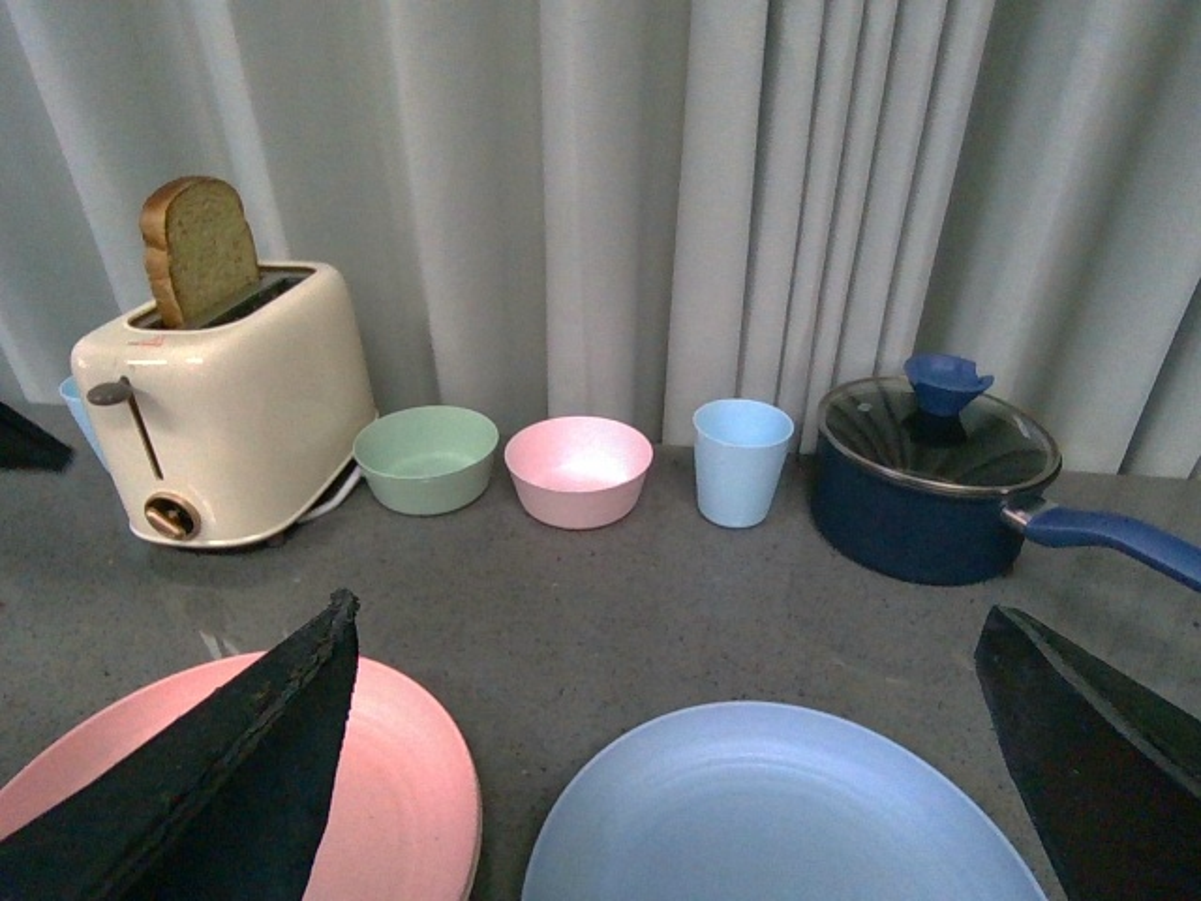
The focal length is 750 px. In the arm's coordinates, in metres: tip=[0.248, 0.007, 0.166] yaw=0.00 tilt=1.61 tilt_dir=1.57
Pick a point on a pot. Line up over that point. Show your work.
Pot: at (935, 470)
Where the gripper would land: below the image
Error right in the image ≈ 0.209 m
Error up in the image ≈ 0.355 m
Image right, in the arm's axes = (cos(yaw), sin(yaw)) = (cos(0.00), sin(0.00)) = (1.000, 0.000)
Image up, in the arm's axes = (-sin(yaw), cos(yaw)) = (0.000, 1.000)
Move = error right × image right + error up × image up = 0.209 × (1.000, 0.000) + 0.355 × (0.000, 1.000) = (0.209, 0.355) m
Target = tip + move = (0.248, 0.007) + (0.209, 0.355) = (0.457, 0.362) m
Distance to move = √(0.209² + 0.355²) = 0.412 m
Lined up to begin with (within 0.02 m)? 0.412 ≥ 0.02, so no
